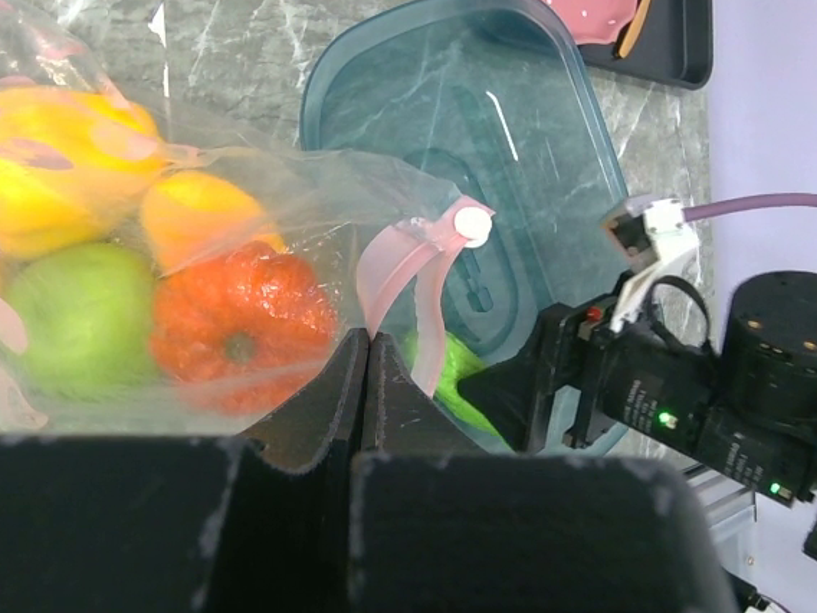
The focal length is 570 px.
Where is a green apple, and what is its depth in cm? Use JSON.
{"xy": [84, 297], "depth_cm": 25.3}
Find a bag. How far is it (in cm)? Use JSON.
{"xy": [157, 268], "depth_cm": 26.5}
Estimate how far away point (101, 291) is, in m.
0.255
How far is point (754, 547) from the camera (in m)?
0.704
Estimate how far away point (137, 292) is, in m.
0.261
